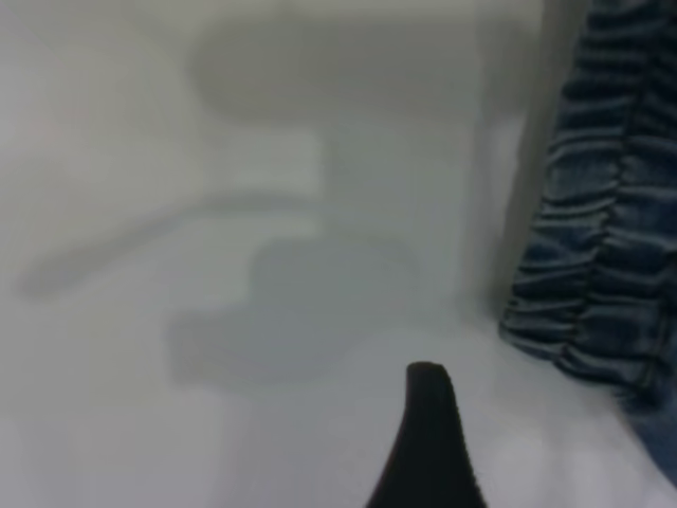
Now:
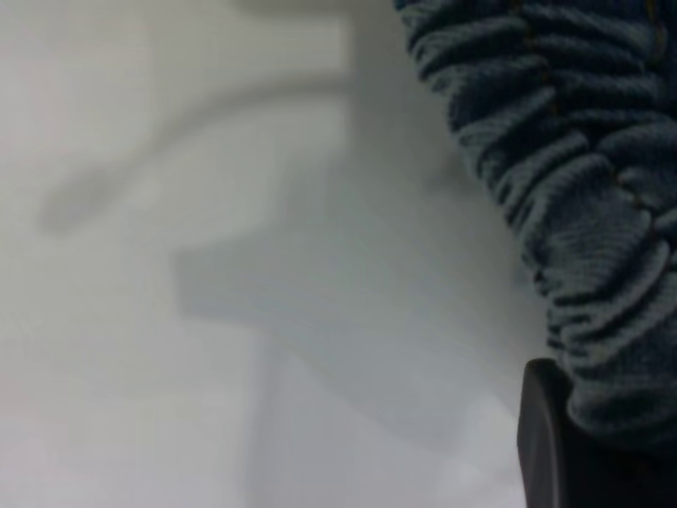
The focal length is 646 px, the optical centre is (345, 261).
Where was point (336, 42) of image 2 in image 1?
[481, 42]
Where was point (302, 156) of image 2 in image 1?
[429, 134]
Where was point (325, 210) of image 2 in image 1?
[438, 187]
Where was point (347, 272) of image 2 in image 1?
[445, 250]
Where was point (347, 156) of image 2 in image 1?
[468, 143]
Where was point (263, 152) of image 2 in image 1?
[396, 124]
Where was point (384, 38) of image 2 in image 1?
[523, 48]
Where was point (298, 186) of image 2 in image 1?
[420, 161]
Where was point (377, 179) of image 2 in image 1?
[490, 169]
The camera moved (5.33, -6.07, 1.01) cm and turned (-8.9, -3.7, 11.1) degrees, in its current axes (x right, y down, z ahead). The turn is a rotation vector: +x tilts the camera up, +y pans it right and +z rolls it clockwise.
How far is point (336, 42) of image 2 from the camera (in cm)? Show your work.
Same point in image 1: (481, 42)
Lens distortion: small
Without the rotation = (481, 42) rotated by (8.9, 3.7, -11.1) degrees = (477, -110)
Disparity in y = -110 - 42 = -152 px
Pixels from centre = -110 - 261 = -371 px
Depth = (focal length · move down - pixels from centre · move ahead) / disparity = (646 · (-6.07) - (-371) · 1.01) / (-152) = (-3921.22 - (-374.71)) / (-152) = -3546.51 / (-152) = 23.3 cm
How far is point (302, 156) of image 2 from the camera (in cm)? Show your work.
Same point in image 1: (429, 134)
Lens distortion: small
Without the rotation = (429, 134) rotated by (8.9, 3.7, -11.1) degrees = (439, 5)
Disparity in y = 5 - 156 = -151 px
Pixels from centre = 5 - 261 = -256 px
Depth = (focal length · move down - pixels from centre · move ahead) / disparity = (646 · (-6.07) - (-256) · 1.01) / (-151) = (-3921.22 - (-258.56)) / (-151) = -3662.66 / (-151) = 24.3 cm
